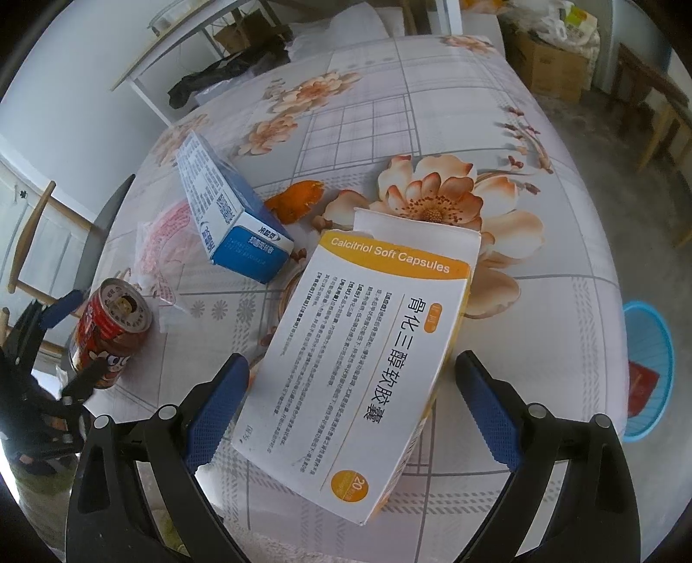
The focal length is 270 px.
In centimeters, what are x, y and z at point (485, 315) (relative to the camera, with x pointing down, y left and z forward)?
(1.6, -7.1, 13.3)

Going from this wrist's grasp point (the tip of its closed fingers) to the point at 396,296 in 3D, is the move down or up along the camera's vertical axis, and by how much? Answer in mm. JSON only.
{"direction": "up", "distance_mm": 32}

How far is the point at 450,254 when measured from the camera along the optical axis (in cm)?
12.2

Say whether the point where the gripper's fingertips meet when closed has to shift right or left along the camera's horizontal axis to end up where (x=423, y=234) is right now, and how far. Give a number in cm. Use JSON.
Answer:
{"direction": "right", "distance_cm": 3.4}

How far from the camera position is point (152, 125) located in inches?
37.28

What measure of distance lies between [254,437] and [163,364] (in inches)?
5.68

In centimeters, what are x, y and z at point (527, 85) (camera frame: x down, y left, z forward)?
(-94.4, -81.9, 79.3)

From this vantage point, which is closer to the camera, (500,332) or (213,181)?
(500,332)

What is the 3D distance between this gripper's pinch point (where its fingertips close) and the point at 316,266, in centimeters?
5.0

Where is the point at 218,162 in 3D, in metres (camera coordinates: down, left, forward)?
(-0.104, 0.115, 0.188)

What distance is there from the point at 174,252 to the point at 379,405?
0.255 meters

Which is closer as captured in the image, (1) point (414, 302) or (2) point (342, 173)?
(1) point (414, 302)

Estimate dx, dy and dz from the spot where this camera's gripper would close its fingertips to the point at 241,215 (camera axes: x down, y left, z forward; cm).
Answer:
(-7.5, 6.3, 0.5)

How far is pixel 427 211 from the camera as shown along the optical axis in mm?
164

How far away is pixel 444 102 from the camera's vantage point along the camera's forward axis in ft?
0.672

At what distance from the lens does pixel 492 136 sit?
17.5cm

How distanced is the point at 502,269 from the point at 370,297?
0.268 feet

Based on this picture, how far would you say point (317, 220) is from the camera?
0.188m

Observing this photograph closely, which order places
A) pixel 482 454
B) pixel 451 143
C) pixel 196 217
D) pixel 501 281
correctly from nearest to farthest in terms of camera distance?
pixel 482 454, pixel 501 281, pixel 196 217, pixel 451 143

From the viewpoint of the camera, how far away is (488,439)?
77 mm

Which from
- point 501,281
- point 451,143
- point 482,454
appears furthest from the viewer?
point 451,143

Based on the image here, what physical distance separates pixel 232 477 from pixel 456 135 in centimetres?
31.0

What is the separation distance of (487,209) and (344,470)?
0.165 meters

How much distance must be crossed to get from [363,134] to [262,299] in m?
0.166

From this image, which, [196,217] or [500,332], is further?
[196,217]

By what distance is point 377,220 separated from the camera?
5.57 inches

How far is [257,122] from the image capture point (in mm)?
286
